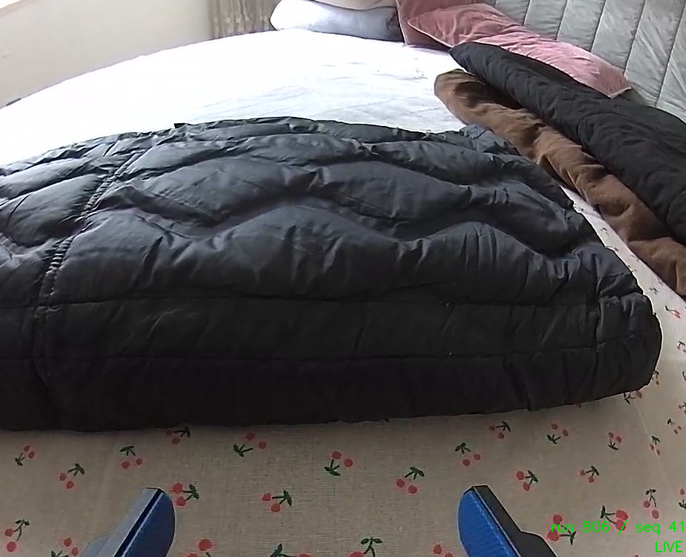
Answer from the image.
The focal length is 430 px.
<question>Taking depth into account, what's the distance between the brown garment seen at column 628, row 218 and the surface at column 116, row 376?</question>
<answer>44.7 cm</answer>
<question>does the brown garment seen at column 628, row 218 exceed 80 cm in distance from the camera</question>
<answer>no</answer>
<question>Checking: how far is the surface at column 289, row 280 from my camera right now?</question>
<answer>16.7 cm</answer>
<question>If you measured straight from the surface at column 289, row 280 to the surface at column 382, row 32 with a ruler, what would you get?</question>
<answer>152.3 cm</answer>
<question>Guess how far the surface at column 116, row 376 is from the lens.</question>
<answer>15.5 cm</answer>
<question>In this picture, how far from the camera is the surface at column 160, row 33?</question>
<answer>204.1 cm</answer>
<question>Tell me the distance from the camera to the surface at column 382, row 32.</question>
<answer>137.5 cm</answer>
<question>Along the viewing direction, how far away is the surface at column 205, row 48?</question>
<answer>122.8 cm</answer>
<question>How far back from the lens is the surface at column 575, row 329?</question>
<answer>18.2 cm</answer>
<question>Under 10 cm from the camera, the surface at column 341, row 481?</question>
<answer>no</answer>
